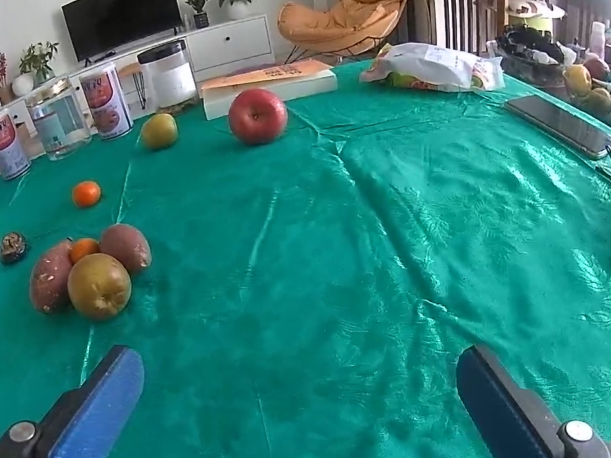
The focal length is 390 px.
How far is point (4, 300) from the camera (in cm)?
30.1
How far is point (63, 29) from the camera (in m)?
2.266
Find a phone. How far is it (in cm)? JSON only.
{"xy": [555, 119], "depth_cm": 39.4}
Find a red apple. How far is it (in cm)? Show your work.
Position in the image: (258, 117)
Edge pixels: (240, 139), (274, 94)
Size in the image = sqrt((274 - 240)^2 + (139 - 94)^2) = 56 px
Physical size ≈ 6.5 cm
Distance from the camera = focal length * physical size / size in the image = 390 * 6.5 / 56 = 45.3 cm
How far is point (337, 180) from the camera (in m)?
0.361
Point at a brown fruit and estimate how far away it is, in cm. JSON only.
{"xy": [97, 281], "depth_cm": 24.4}
